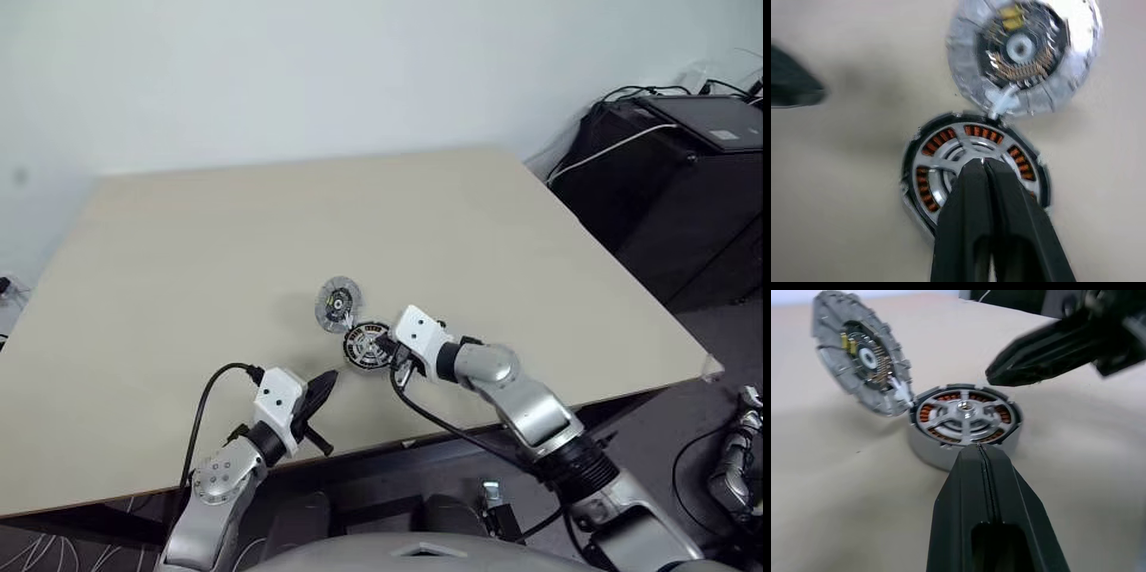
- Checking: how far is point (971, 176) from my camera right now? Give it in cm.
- 7.6 cm.
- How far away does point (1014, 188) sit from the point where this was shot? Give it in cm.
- Estimated at 6.9 cm.
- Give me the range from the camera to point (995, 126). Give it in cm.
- I'd estimate 13.8 cm.
